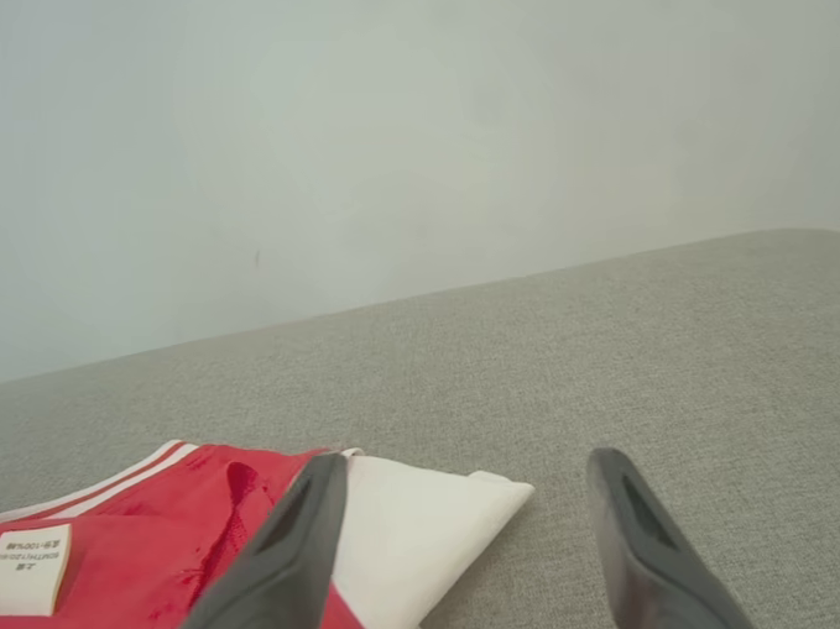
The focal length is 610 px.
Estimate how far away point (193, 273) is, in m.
0.629
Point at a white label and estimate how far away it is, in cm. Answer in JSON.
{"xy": [22, 571], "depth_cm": 19.3}
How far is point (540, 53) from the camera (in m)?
0.545
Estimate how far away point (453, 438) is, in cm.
27.3
